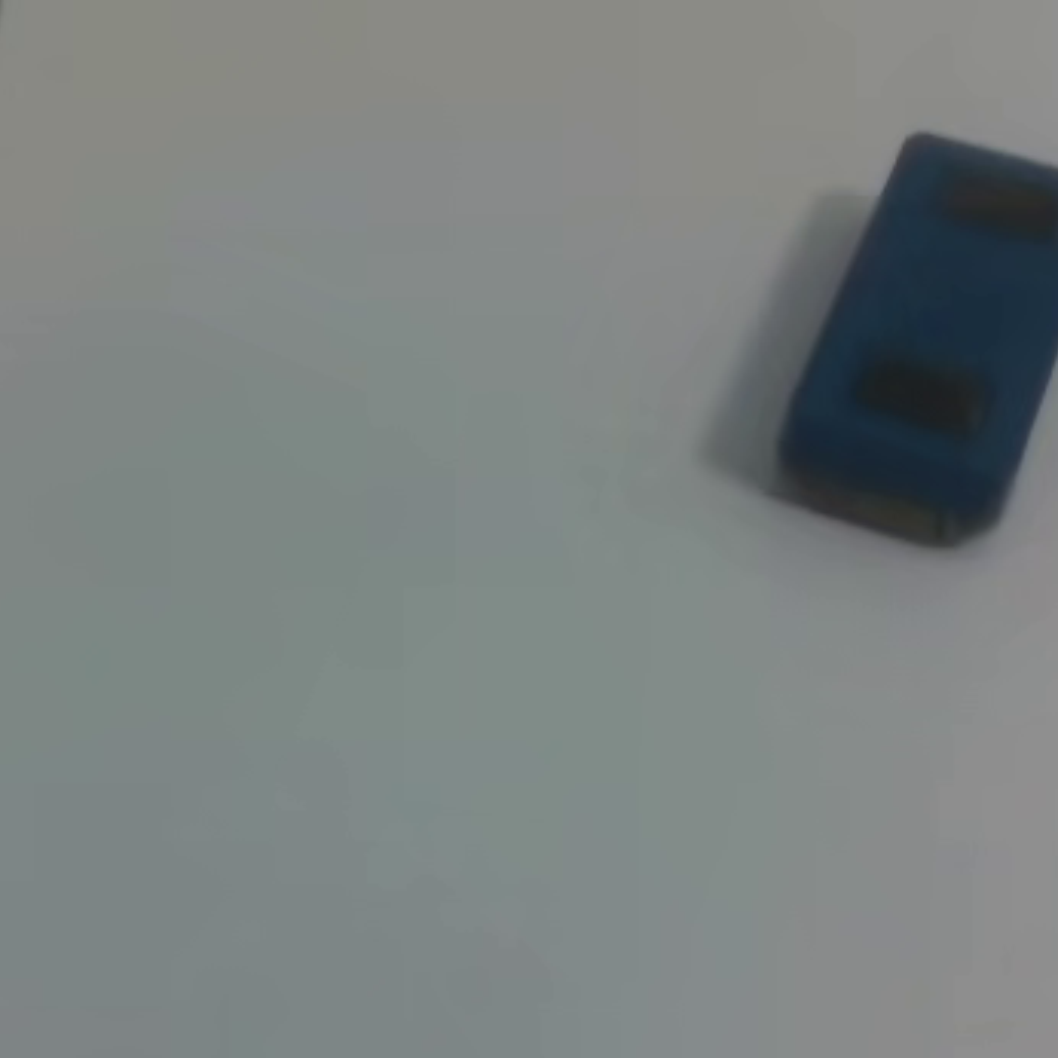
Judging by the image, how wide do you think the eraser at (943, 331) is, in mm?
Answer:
53 millimetres.
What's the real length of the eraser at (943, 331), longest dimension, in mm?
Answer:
103 millimetres.
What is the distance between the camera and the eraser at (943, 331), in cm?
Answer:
44.8 centimetres.
